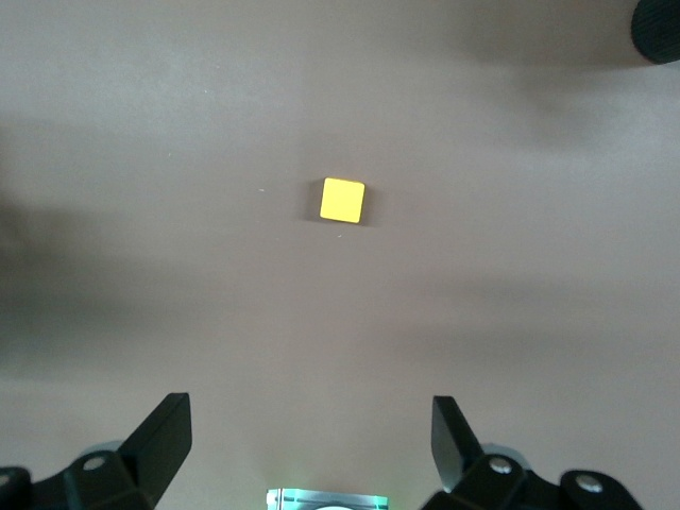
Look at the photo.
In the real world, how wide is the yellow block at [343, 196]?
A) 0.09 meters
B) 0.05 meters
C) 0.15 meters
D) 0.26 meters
B) 0.05 meters
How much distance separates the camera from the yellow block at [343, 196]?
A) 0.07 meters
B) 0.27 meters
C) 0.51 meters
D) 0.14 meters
C) 0.51 meters
